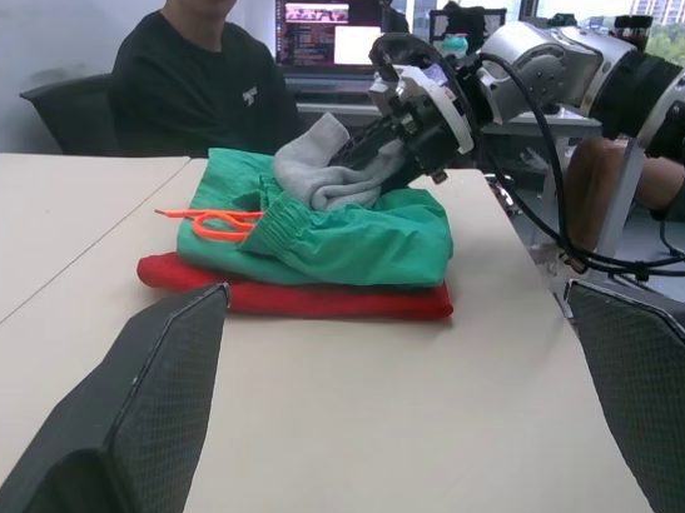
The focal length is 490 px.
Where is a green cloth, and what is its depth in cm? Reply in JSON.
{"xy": [397, 242], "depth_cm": 33.5}
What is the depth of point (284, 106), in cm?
103.8
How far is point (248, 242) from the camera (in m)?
0.34
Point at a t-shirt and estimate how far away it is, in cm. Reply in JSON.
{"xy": [183, 100], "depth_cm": 91.2}
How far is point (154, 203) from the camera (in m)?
0.53
